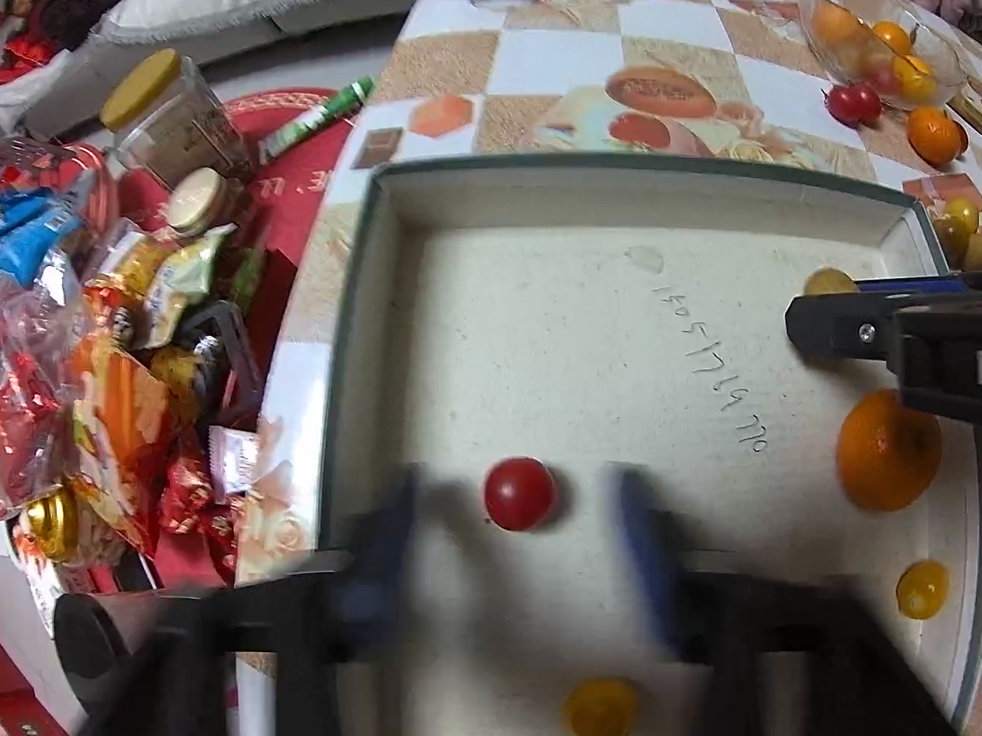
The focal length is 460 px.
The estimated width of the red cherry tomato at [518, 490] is 19 mm.
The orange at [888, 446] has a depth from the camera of 98 mm.
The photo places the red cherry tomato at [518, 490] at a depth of 115 mm.
